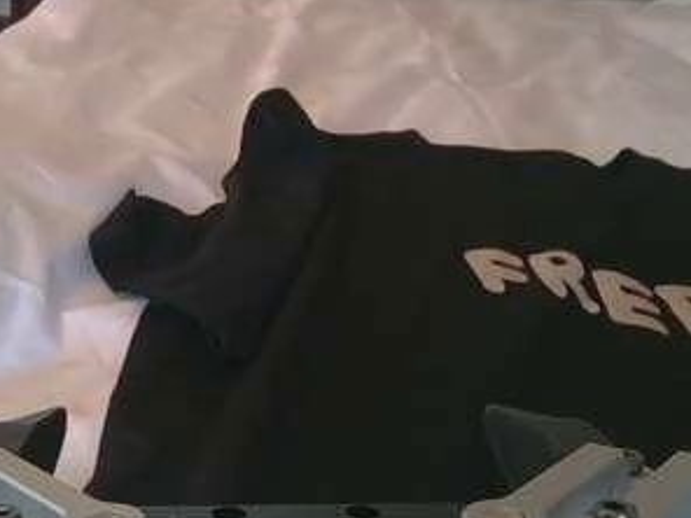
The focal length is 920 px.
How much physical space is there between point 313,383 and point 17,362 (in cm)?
13.8

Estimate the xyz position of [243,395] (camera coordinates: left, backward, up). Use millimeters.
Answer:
(43, -382, -56)

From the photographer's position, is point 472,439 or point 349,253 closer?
point 472,439

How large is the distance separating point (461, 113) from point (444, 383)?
1.433ft

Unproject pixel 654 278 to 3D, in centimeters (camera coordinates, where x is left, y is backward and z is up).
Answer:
(-17.3, -55.0, -1.1)

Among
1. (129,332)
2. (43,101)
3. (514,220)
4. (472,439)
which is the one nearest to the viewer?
(472,439)

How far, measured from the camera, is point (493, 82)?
0.966 m

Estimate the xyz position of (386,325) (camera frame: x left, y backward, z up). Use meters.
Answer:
(-0.018, -0.444, -0.031)

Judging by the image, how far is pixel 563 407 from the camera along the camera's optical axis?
0.421 m

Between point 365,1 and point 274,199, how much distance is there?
0.842 metres

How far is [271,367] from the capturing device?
0.398 m

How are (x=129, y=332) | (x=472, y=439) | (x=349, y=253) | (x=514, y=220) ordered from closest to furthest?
1. (x=472, y=439)
2. (x=129, y=332)
3. (x=349, y=253)
4. (x=514, y=220)

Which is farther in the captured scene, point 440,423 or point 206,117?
point 206,117

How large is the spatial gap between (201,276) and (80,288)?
0.066 m

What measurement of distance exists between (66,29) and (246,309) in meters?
0.560

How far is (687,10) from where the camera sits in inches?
65.82

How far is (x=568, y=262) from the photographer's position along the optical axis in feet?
1.764

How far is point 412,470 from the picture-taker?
36.2 cm

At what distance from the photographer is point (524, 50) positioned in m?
1.160

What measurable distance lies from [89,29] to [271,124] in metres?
0.405

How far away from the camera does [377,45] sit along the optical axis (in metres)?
1.049

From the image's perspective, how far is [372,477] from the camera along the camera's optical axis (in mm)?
354

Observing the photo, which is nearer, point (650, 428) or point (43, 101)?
point (650, 428)
